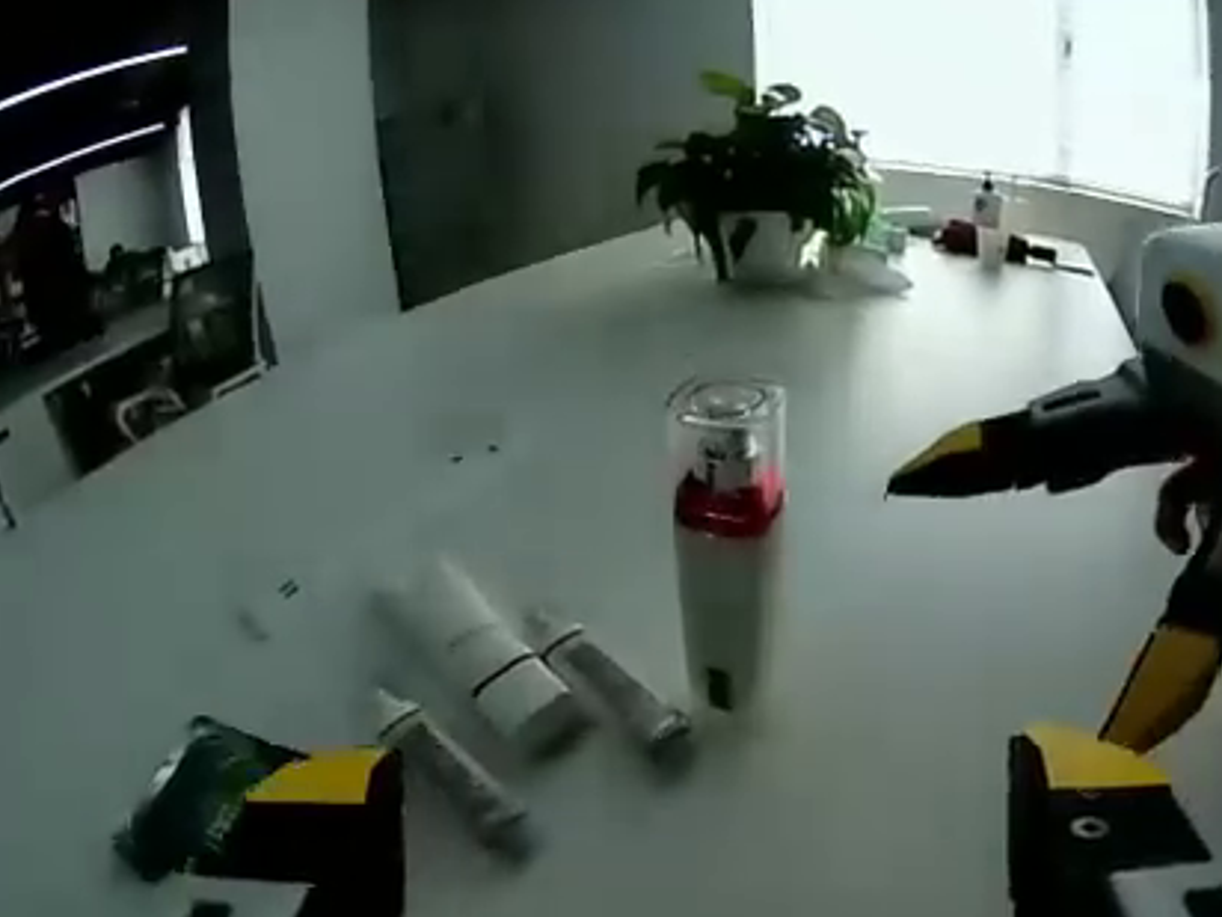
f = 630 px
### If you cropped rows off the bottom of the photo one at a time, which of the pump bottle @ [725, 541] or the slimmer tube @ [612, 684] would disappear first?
the slimmer tube

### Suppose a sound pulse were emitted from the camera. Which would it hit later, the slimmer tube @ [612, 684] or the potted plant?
the potted plant

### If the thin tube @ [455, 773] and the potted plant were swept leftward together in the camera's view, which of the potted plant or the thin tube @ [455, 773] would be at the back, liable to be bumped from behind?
the potted plant

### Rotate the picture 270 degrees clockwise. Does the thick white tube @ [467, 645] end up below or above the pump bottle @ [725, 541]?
below

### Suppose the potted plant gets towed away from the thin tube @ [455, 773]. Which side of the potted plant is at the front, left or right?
right

